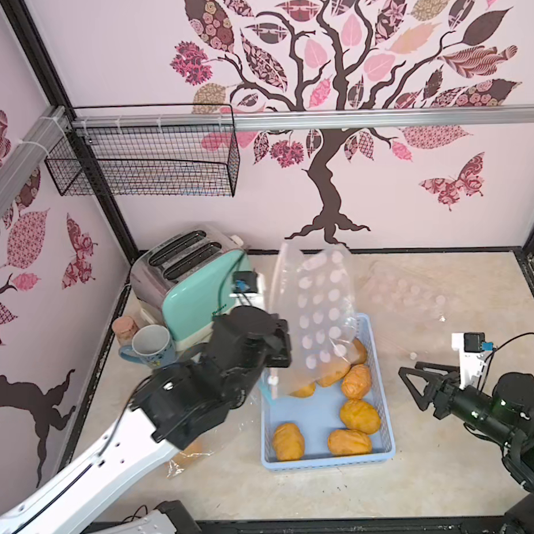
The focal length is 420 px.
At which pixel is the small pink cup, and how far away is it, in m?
(124, 327), 0.927 m
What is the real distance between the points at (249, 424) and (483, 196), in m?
0.864
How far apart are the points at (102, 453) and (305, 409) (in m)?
0.533
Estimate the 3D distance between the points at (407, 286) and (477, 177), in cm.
34.3
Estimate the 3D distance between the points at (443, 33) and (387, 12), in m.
0.120
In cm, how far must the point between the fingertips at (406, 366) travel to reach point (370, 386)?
21.0
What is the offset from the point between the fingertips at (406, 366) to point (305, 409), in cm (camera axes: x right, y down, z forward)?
-18.7, 12.3, 15.9
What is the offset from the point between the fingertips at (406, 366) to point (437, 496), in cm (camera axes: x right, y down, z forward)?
7.4, 26.5, 6.4
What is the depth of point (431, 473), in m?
0.845
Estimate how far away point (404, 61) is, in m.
0.871
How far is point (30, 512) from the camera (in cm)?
39.9
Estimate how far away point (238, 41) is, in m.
0.833
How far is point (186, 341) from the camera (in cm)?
99.4
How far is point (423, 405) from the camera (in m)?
0.677
